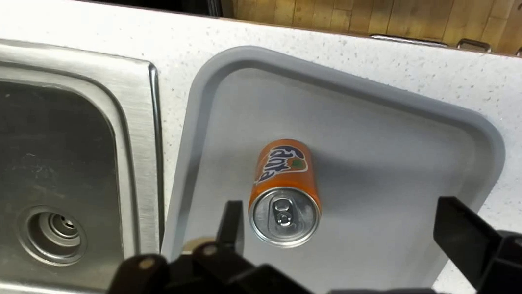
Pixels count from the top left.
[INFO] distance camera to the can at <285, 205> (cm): 26
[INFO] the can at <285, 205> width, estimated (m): 0.05
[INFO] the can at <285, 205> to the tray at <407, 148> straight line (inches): 6
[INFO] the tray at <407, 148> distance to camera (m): 0.35
